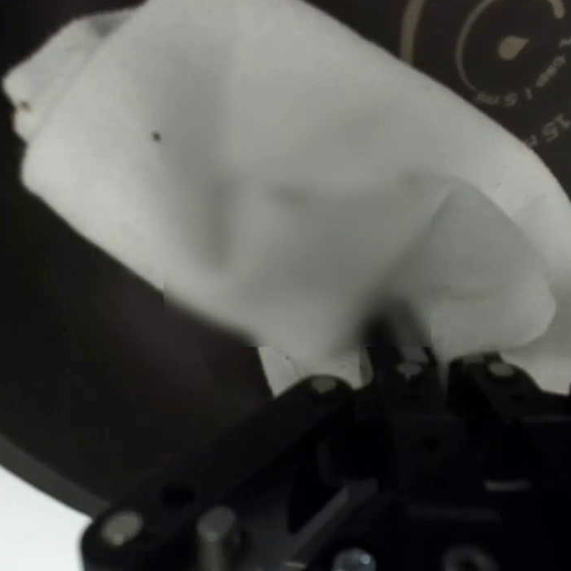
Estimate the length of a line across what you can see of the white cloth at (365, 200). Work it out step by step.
Real span ≈ 7.7 cm
Edges: (254, 338), (453, 94)
Span in the image = √((453 − 254)² + (338 − 94)²) = 315 px
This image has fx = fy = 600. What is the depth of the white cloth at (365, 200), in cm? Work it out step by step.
Depth = focal length × real span / span in the image = 600 × 7.7 / 315 = 14.7 cm
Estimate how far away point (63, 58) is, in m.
0.138
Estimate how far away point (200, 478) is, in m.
0.095
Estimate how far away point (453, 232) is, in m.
0.149
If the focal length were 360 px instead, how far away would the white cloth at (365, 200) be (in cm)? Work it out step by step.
Depth = focal length × real span / span in the image = 360 × 7.7 / 315 = 8.8 cm
